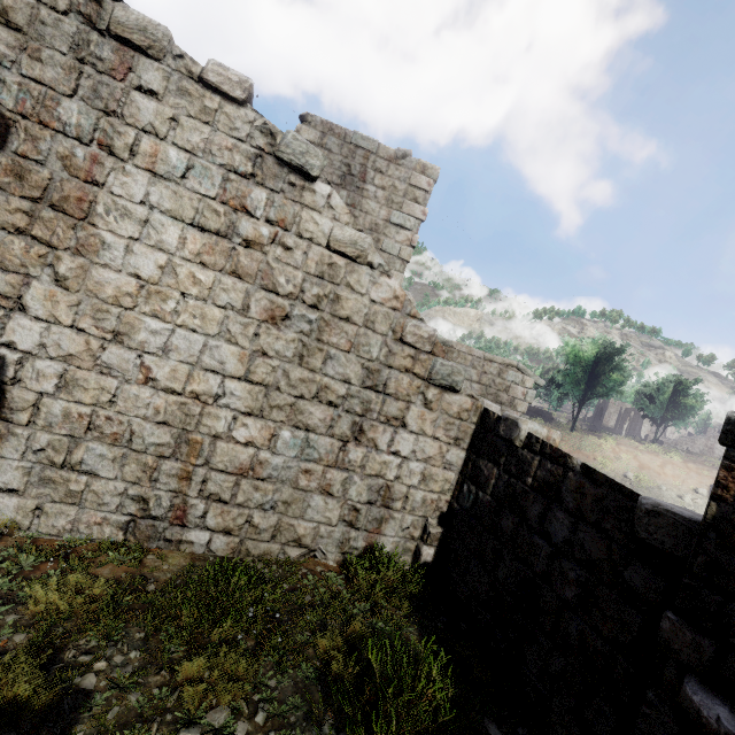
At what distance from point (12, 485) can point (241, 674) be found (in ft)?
13.3

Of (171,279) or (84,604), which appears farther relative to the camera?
(171,279)

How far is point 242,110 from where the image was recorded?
5332 millimetres

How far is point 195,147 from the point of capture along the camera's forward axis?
5.20 meters

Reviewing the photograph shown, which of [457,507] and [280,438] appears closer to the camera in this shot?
[280,438]

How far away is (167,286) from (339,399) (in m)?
3.04

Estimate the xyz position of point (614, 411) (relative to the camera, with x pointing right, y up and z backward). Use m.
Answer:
(50.38, -9.00, -74.81)

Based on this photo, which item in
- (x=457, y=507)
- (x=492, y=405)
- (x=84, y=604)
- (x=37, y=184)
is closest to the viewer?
(x=84, y=604)

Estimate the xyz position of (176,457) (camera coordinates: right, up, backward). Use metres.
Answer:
(-2.84, -1.34, -5.45)

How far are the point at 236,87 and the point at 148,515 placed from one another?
631cm

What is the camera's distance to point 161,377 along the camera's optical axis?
5289mm

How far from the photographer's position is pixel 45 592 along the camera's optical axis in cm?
397

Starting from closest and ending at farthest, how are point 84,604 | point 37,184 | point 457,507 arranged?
point 84,604, point 37,184, point 457,507

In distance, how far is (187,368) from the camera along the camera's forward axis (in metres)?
5.38

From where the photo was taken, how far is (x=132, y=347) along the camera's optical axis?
516 cm

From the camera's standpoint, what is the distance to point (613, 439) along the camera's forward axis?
42094mm

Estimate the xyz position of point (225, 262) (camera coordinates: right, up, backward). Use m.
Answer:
(-2.09, 1.55, -5.41)

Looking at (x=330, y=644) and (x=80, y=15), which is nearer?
(x=330, y=644)

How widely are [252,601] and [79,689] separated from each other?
6.18 feet

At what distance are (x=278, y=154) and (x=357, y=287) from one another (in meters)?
2.25

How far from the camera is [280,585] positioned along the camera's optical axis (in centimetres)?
502

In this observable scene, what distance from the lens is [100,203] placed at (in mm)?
4934

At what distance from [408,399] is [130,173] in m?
5.28
